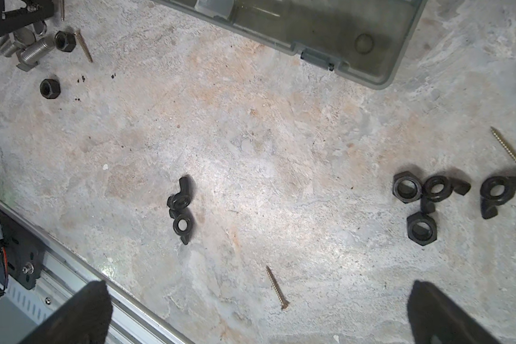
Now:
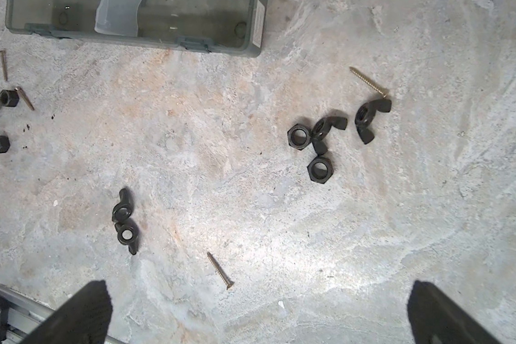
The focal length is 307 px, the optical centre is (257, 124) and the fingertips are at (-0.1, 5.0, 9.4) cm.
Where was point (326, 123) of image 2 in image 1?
[448, 185]
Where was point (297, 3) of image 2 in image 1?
[445, 31]
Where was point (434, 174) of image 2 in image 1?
out of view
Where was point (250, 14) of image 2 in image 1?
[400, 42]
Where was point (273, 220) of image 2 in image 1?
[348, 259]
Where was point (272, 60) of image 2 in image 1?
[393, 90]
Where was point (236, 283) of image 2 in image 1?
[291, 304]
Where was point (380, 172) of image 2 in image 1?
[490, 250]
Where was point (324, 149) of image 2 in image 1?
[432, 208]
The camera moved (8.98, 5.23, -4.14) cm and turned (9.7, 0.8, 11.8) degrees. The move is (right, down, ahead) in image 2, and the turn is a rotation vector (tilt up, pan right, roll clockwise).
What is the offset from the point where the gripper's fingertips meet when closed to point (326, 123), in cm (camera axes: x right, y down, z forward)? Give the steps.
Match in image 1: (448, 185)
Lens distortion: small
Corrected for the turn = (448, 185) rotated by (-9.7, -0.8, -11.8) degrees = (463, 198)
Disparity in x = 463 - 326 = 137 px
Pixels from centre = 463 - 257 = 206 px
Depth = (focal length × move right - pixels from centre × move ahead) / disparity = (307 × 8.98 - 206 × (-4.14)) / 137 = (2756.86 - (-852.84)) / 137 = 3609.7 / 137 = 26.3 cm
Right of the camera = (x - centre x) × depth / focal length = (326 - 257) × 26.3 / 307 = 5.9 cm
Down from the camera = (y - centre y) × depth / focal length = (123 - 124) × 26.3 / 307 = -0.1 cm
From the fingertips = (right, down, depth) - fingertips = (5.9, -0.1, 26.3) - (-0.1, 5.0, 9.4) = (6.0, -5.1, 16.9) cm
If I closed now, would that point be between the fingertips? no
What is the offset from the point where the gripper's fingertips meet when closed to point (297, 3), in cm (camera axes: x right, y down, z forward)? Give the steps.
Match in image 1: (445, 31)
Lens distortion: small
Corrected for the turn = (445, 31) rotated by (-9.7, -0.8, -11.8) degrees = (414, 52)
Disparity in x = 414 - 297 = 117 px
Pixels from centre = 414 - 257 = 157 px
Depth = (focal length × move right - pixels from centre × move ahead) / disparity = (307 × 8.98 - 157 × (-4.14)) / 117 = (2756.86 - (-649.98)) / 117 = 3406.84 / 117 = 29.1 cm
Right of the camera ≈ 3.8 cm
Down from the camera ≈ -10.7 cm
From the fingertips = (right, down, depth) - fingertips = (3.8, -10.7, 29.1) - (-0.1, 5.0, 9.4) = (3.9, -15.7, 19.7) cm
If I closed now, would that point be between the fingertips? no
